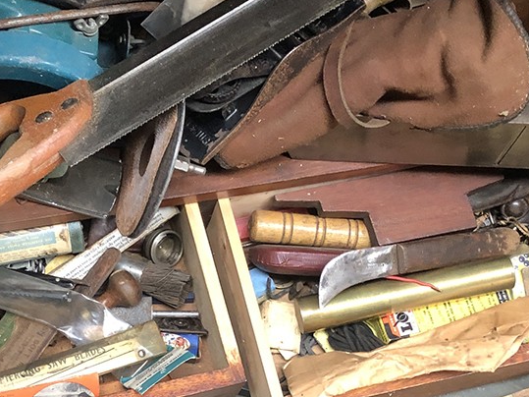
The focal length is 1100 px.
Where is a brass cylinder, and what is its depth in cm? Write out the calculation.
Pixel: (405, 294)
Endpoints: (297, 315), (515, 270)
Apparent size = √((515 − 297)² + (315 − 270)²) = 223 px
Physical size ≈ 19.5 cm
Distance from the camera = focal length × physical size ÷ apparent size = 1100 × 19.5 ÷ 223 = 96.2 cm
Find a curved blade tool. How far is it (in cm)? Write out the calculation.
Pixel: (413, 257)
Endpoints: (319, 279), (519, 236)
Apparent size = √((519 − 319)² + (279 − 236)²) = 205 px
Physical size ≈ 17.9 cm
Distance from the camera = focal length × physical size ÷ apparent size = 1100 × 17.9 ÷ 205 = 96.0 cm
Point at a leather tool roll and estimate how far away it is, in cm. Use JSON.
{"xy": [394, 77], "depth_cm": 84.1}
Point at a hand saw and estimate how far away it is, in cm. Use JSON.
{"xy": [103, 100], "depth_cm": 79.9}
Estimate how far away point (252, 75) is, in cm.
86.5
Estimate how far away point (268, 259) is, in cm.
95.5
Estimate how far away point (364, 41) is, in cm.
86.1
